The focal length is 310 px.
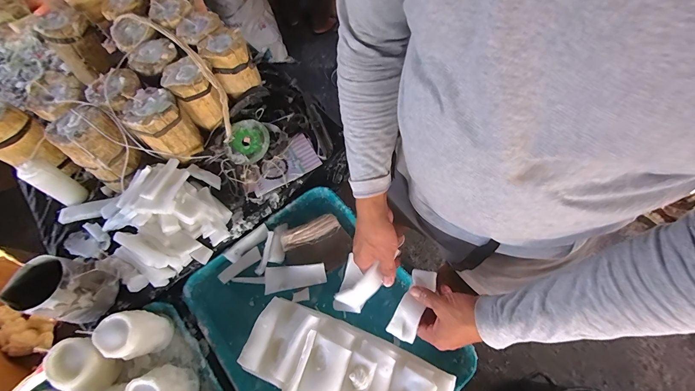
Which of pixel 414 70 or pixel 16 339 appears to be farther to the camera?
pixel 16 339

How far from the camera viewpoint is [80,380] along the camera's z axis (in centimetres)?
43.3

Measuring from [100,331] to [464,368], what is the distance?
56.2cm

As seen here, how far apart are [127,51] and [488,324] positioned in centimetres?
77.9

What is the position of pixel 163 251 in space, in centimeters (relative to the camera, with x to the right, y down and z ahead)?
(-31.9, 9.7, 53.2)

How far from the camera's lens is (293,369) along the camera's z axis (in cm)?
47.6

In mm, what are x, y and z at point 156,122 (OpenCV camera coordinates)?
(-324, -123, 520)

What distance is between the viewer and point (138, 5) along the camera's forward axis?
66.9 cm

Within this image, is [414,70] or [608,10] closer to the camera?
[608,10]

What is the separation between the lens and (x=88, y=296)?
1.554 feet

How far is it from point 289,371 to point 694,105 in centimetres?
52.0

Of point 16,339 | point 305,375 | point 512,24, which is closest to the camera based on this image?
point 512,24

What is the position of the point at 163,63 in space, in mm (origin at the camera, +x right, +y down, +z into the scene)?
(-348, -250, 581)

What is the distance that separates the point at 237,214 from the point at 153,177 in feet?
0.556

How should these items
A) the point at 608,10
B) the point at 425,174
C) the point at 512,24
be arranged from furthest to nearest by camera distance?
the point at 425,174, the point at 512,24, the point at 608,10

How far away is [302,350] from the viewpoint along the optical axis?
1.580 feet

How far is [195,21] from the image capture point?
0.633 meters

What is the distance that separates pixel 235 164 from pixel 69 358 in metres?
0.387

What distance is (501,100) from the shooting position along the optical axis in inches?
8.40

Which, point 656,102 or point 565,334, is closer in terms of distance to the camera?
point 656,102

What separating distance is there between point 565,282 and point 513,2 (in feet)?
1.041

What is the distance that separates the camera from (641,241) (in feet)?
1.052

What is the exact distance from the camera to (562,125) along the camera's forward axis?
0.209m
